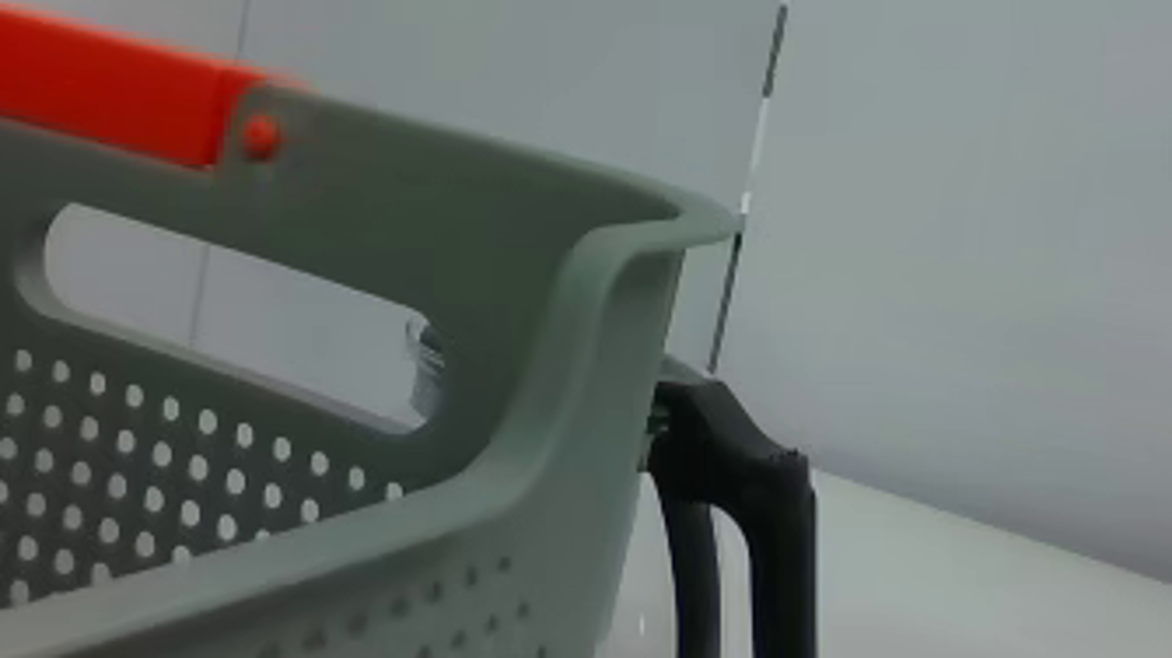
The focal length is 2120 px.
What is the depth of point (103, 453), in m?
0.463
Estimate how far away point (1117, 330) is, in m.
0.917
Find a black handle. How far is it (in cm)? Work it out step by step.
Location: (715, 456)
Edge pixels: (675, 594), (812, 584)
Apparent size = √((812 − 675)² + (594 − 584)²) = 137 px
Physical size ≈ 3.8 cm
Distance = focal length × physical size ÷ apparent size = 2120 × 3.8 ÷ 137 = 58.8 cm
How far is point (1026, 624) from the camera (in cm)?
80.7
